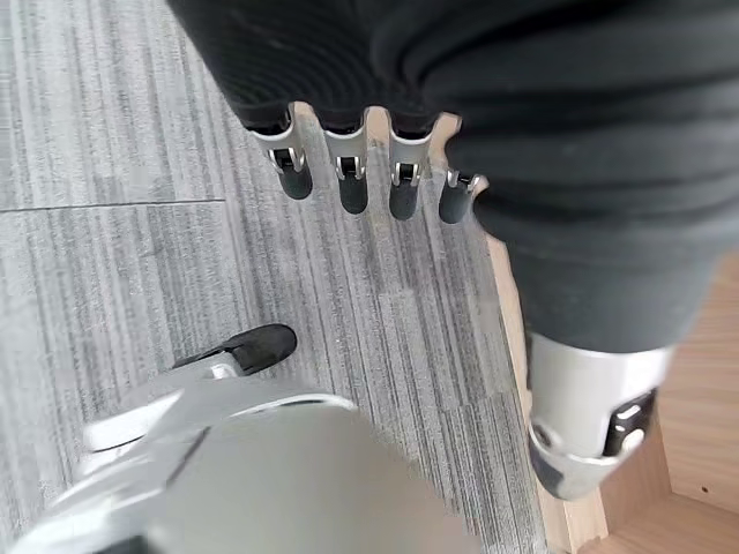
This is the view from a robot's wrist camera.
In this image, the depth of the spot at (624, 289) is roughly 0.061m.
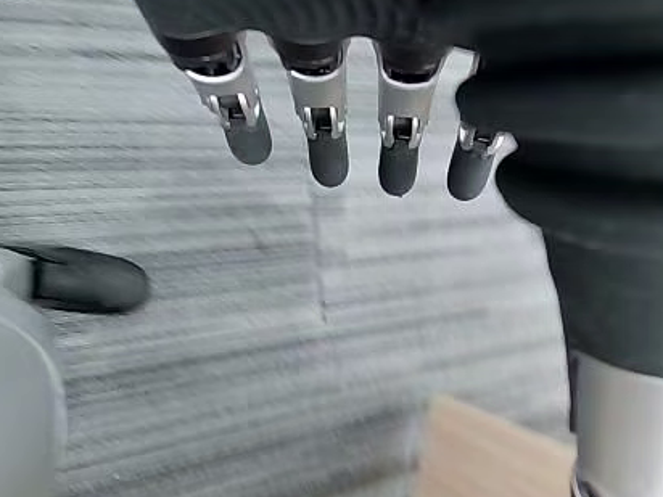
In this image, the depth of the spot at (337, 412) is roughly 0.667m.
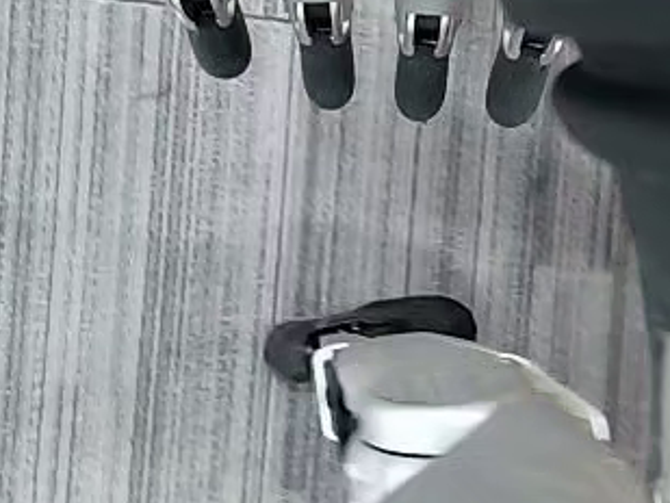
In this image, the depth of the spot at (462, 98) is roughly 0.607m.
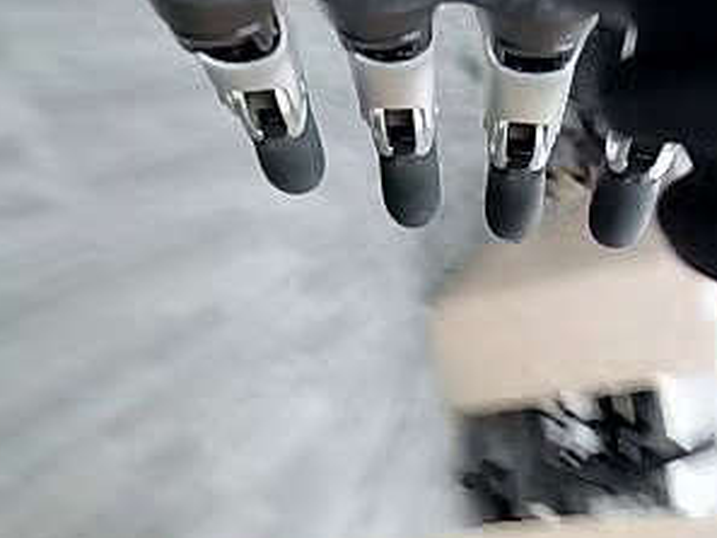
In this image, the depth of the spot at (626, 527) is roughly 0.886m.
